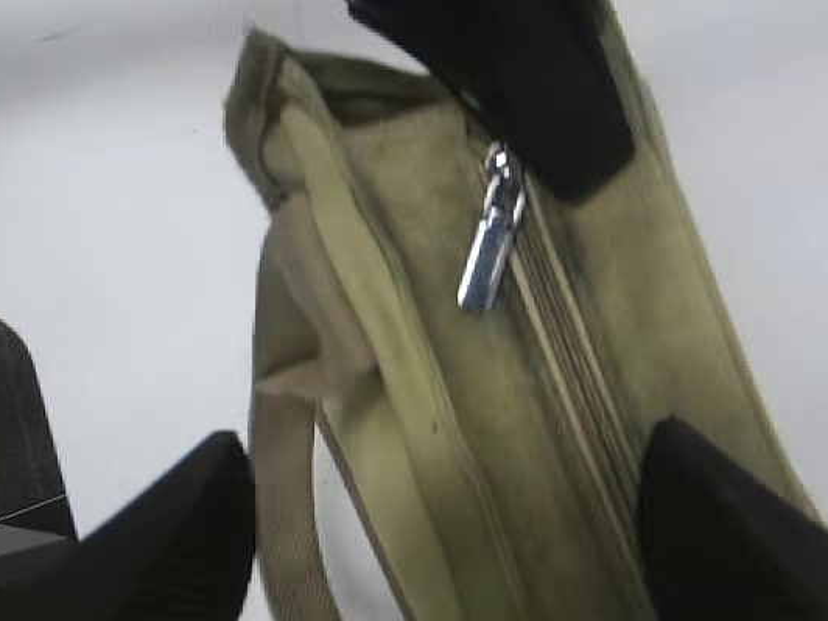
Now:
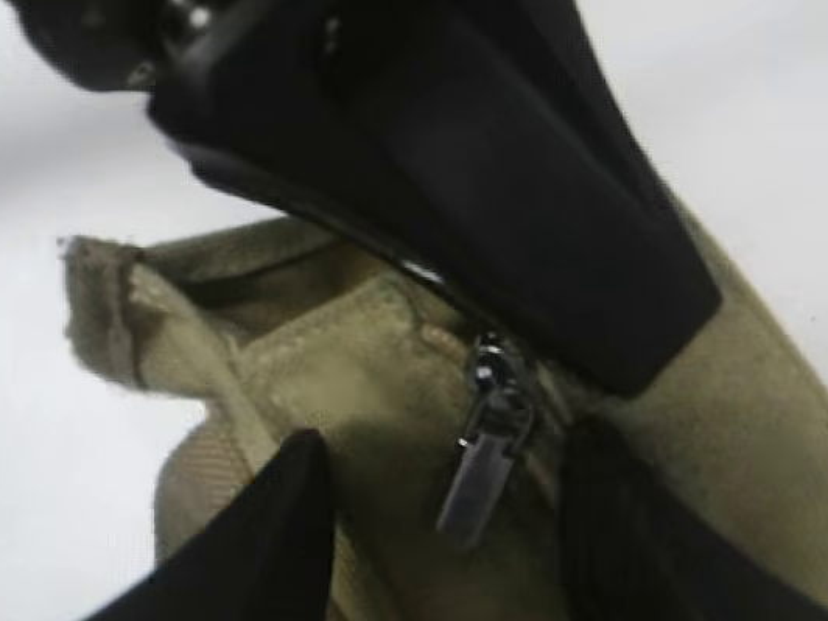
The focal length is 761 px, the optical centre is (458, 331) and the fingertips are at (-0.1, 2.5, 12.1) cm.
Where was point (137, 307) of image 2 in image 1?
[278, 89]
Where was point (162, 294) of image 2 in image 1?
[300, 80]
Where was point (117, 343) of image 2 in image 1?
[254, 120]
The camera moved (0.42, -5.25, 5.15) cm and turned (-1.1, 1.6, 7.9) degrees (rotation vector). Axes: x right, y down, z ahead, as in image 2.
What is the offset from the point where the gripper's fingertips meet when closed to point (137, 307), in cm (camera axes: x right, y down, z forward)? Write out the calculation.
In image 1: (278, 89)
Lens distortion: small
Without the rotation = (278, 89) rotated by (1.1, -1.6, -7.9) degrees = (221, 100)
Parallax in y = 100 - 307 = -207 px
Pixels from centre = 100 - 331 = -231 px
Depth = (focal length · move down - pixels from centre · move ahead) / parallax = (761 · (-5.25) - (-231) · 5.15) / (-207) = (-3995.25 - (-1189.65)) / (-207) = -2805.6 / (-207) = 13.6 cm
Right of the camera = (x - centre x) · depth / focal length = (137 - 458) · 13.6 / 761 = -5.7 cm
Down from the camera = (y - centre y) · depth / focal length = (307 - 331) · 13.6 / 761 = -0.4 cm
From the fingertips = (right, down, depth) - fingertips = (-5.7, -0.4, 13.6) - (-0.1, 2.5, 12.1) = (-5.6, -2.9, 1.5) cm
Between the fingers? no
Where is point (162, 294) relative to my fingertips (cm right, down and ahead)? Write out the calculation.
In image 1: (300, 80)
Lens distortion: small
Without the rotation = (300, 80) rotated by (1.1, -1.6, -7.9) degrees = (242, 88)
Parallax in y = 88 - 294 = -206 px
Pixels from centre = 88 - 331 = -243 px
Depth = (focal length · move down - pixels from centre · move ahead) / parallax = (761 · (-5.25) - (-243) · 5.15) / (-206) = (-3995.25 - (-1251.45)) / (-206) = -2743.8 / (-206) = 13.3 cm
Right of the camera = (x - centre x) · depth / focal length = (162 - 458) · 13.3 / 761 = -5.2 cm
Down from the camera = (y - centre y) · depth / focal length = (294 - 331) · 13.3 / 761 = -0.6 cm
From the fingertips = (right, down, depth) - fingertips = (-5.2, -0.6, 13.3) - (-0.1, 2.5, 12.1) = (-5.1, -3.1, 1.2) cm
Between the fingers? no
